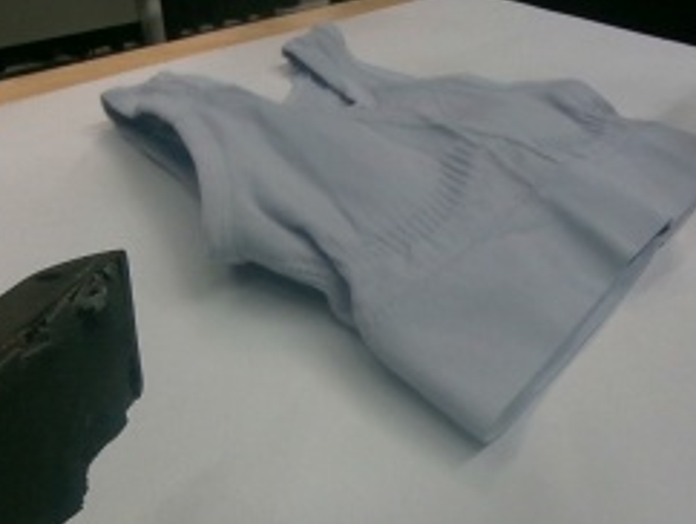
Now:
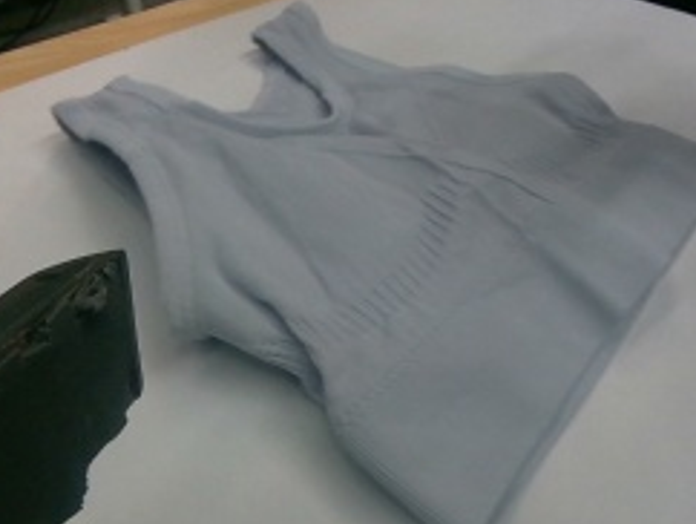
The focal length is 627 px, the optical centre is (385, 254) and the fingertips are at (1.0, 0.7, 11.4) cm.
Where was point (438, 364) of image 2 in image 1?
[457, 285]
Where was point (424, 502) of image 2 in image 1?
[443, 391]
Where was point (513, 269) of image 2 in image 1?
[526, 217]
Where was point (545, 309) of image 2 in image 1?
[556, 252]
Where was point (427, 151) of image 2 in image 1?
[445, 120]
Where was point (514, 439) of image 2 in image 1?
[528, 353]
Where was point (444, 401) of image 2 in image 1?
[462, 315]
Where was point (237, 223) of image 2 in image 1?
[272, 167]
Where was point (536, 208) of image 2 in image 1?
[546, 168]
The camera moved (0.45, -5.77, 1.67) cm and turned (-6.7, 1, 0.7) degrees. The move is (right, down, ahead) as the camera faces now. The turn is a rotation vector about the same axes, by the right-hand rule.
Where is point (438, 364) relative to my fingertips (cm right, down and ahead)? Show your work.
Match in image 1: (457, 285)
Lens distortion: small
Corrected for the turn = (457, 285) rotated by (6.7, -1, -0.7) degrees = (446, 211)
Disparity in y = 211 - 364 = -153 px
Pixels from centre = 211 - 254 = -43 px
Depth = (focal length * move down - pixels from centre * move ahead) / disparity = (627 * (-5.77) - (-43) * 1.67) / (-153) = (-3617.79 - (-71.81)) / (-153) = -3545.98 / (-153) = 23.2 cm
Right of the camera = (x - centre x) * depth / focal length = (438 - 385) * 23.2 / 627 = 2.0 cm
Down from the camera = (y - centre y) * depth / focal length = (364 - 254) * 23.2 / 627 = 4.1 cm
Offset = (right, down, depth) - fingertips = (2.0, 4.1, 23.2) - (1.0, 0.7, 11.4) = (1.0, 3.4, 11.8) cm
Between the fingers? no
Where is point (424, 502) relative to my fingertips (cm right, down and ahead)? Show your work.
Match in image 1: (443, 391)
Lens distortion: small
Corrected for the turn = (443, 391) rotated by (6.7, -1, -0.7) degrees = (432, 315)
Disparity in y = 315 - 502 = -187 px
Pixels from centre = 315 - 254 = 61 px
Depth = (focal length * move down - pixels from centre * move ahead) / disparity = (627 * (-5.77) - 61 * 1.67) / (-187) = (-3617.79 - 101.87) / (-187) = -3719.66 / (-187) = 19.9 cm
Right of the camera = (x - centre x) * depth / focal length = (424 - 385) * 19.9 / 627 = 1.2 cm
Down from the camera = (y - centre y) * depth / focal length = (502 - 254) * 19.9 / 627 = 7.9 cm
Offset = (right, down, depth) - fingertips = (1.2, 7.9, 19.9) - (1.0, 0.7, 11.4) = (0.2, 7.2, 8.5) cm
Between the fingers? no
